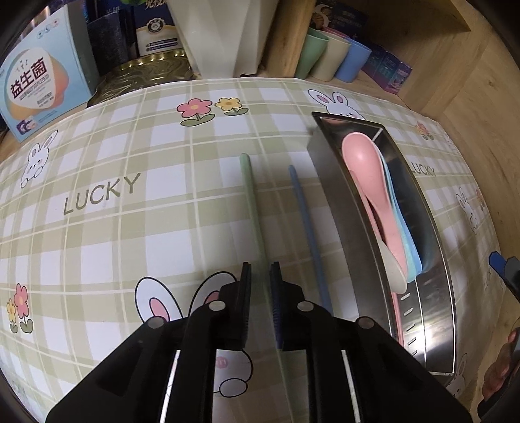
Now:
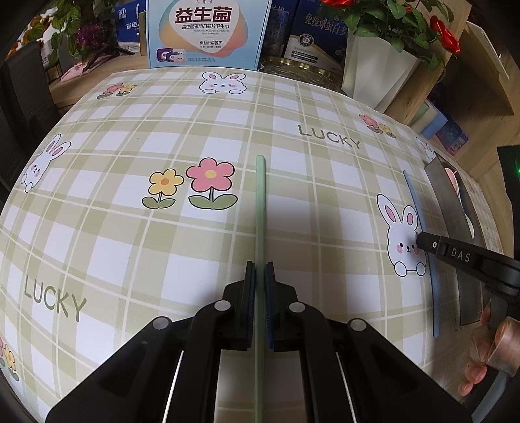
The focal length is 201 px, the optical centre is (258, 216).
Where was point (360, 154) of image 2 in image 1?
[131, 202]
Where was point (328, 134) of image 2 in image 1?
[94, 191]
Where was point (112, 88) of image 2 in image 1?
out of view
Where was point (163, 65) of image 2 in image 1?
[25, 137]
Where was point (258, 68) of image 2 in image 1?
[93, 95]
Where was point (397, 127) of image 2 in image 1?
[265, 88]
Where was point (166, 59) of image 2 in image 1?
[25, 130]
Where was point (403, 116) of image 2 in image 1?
[282, 67]
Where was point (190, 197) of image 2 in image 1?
[20, 322]
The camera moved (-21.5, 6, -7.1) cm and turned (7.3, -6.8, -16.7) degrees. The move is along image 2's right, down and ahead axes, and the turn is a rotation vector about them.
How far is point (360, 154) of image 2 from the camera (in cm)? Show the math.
In image 1: (131, 202)
Lens distortion: too large to triangulate
Depth by eye ≈ 22.6 cm
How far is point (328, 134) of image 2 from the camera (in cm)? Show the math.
In image 1: (94, 191)
Lens distortion: too large to triangulate
Depth by eye ≈ 23.1 cm
